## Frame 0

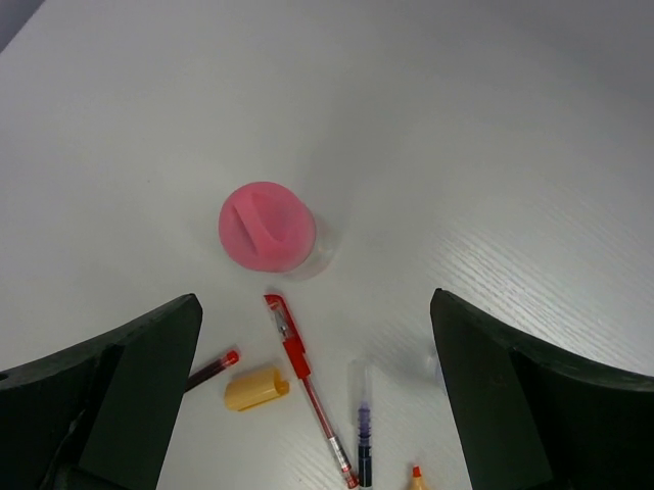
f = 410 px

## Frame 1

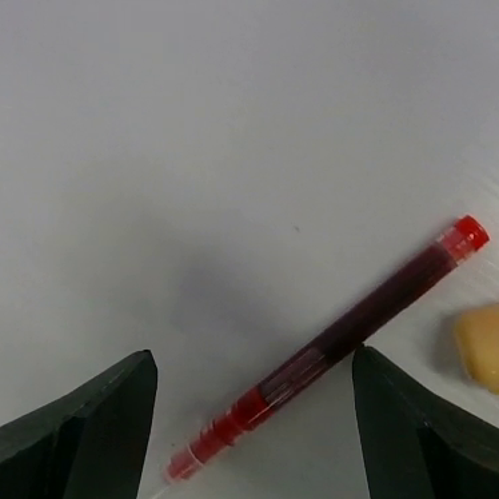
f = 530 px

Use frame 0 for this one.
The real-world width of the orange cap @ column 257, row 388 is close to 2.3 cm.
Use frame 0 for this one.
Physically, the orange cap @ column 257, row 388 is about 4.2 cm in length.
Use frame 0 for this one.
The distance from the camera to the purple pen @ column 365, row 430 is 28.3 cm.
